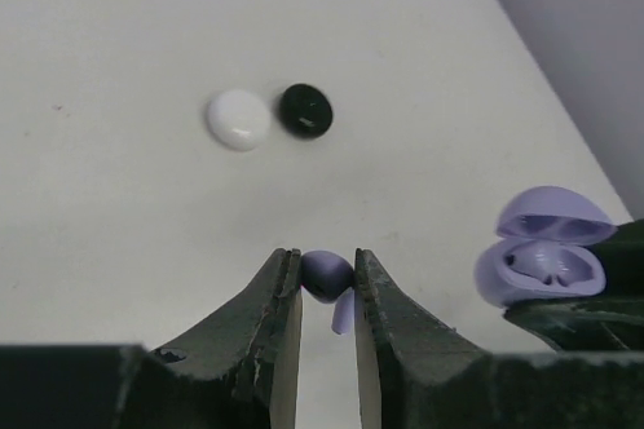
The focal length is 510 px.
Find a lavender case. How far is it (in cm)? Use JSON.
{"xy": [547, 226], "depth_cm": 18.8}
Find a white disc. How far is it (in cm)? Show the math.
Position in the image: (239, 120)
Endpoints: (210, 105), (267, 133)
Span in pixels = √((267 - 210)² + (133 - 105)²) = 64 px
Real span ≈ 4.7 cm
Depth = focal length · real span / span in pixels = 510 · 4.7 / 64 = 37.5 cm
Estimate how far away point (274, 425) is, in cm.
8.8
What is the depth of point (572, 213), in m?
0.183
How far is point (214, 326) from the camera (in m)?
0.089
